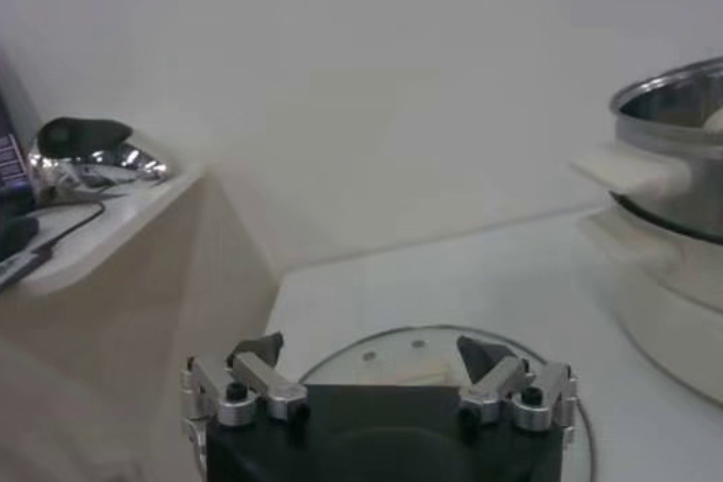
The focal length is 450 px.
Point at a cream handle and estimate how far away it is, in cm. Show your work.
Pixel: (635, 173)
Endpoints: (583, 156), (686, 188)
Size in pixels = √((686 − 583)² + (188 − 156)²) = 108 px
Actual size ≈ 7.3 cm
Distance from the camera = focal length × actual size ÷ size in pixels = 450 × 7.3 ÷ 108 = 30.4 cm
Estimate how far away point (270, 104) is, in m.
0.637
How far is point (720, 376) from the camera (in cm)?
32.5
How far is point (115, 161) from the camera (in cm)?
59.0
